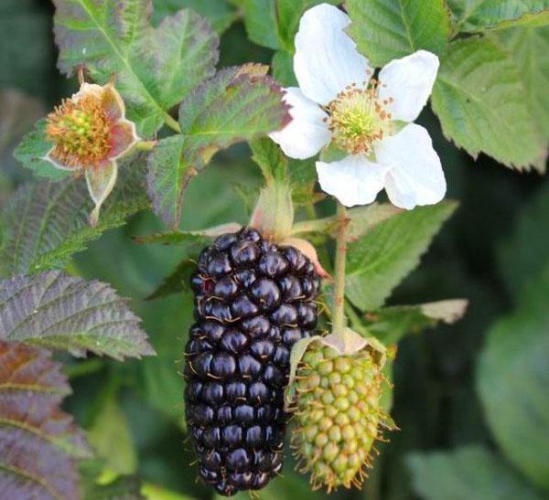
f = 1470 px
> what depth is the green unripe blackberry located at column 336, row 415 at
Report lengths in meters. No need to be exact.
0.22 m
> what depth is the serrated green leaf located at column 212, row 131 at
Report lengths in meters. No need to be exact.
0.23 m
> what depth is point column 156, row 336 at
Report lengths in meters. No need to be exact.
0.31 m
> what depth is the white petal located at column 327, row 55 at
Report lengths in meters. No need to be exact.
0.24 m
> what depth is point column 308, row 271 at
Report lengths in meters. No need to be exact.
0.23 m
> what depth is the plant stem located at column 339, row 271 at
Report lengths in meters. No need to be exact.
0.23 m
